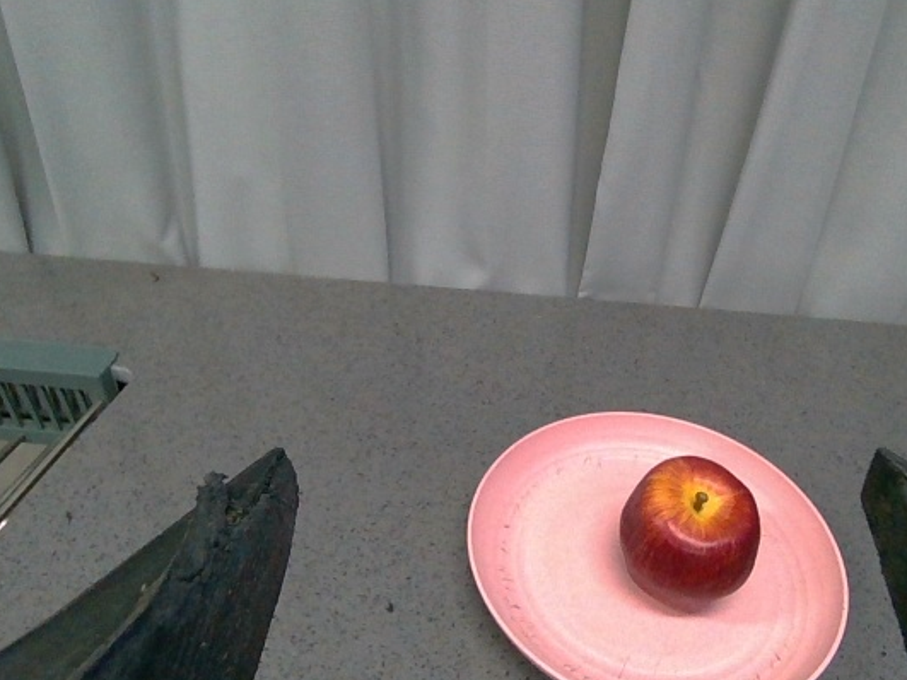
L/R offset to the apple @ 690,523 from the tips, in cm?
8.9 cm right.
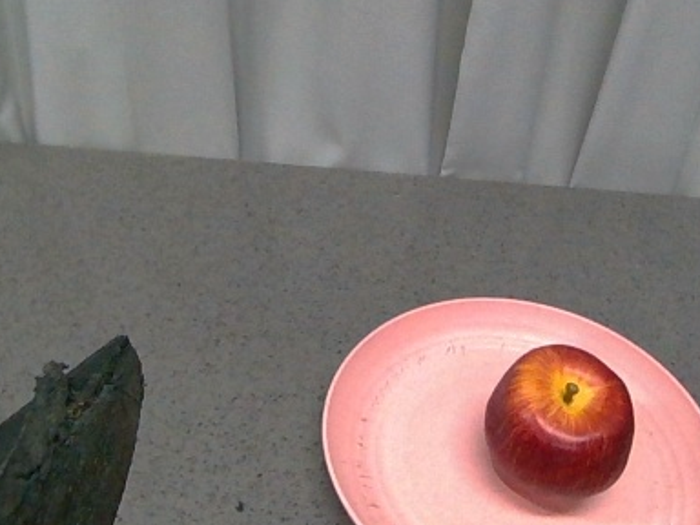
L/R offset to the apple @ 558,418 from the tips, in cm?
8.7 cm right.
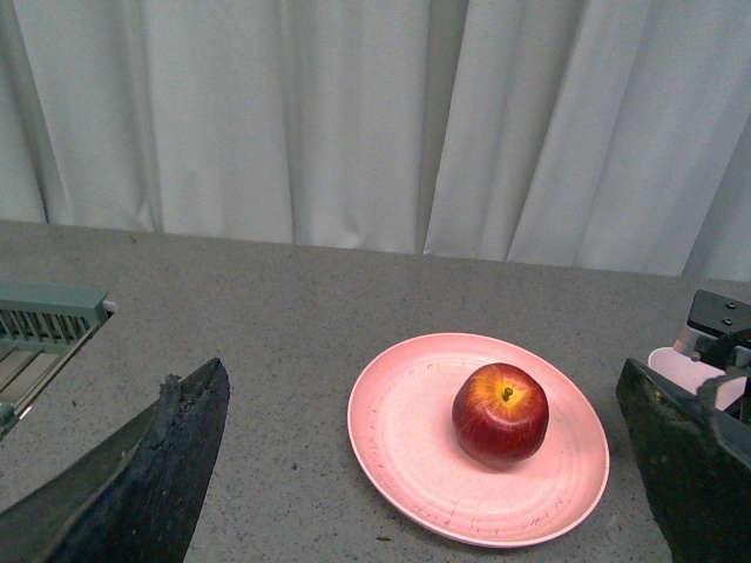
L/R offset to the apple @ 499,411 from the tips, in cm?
8.8 cm right.
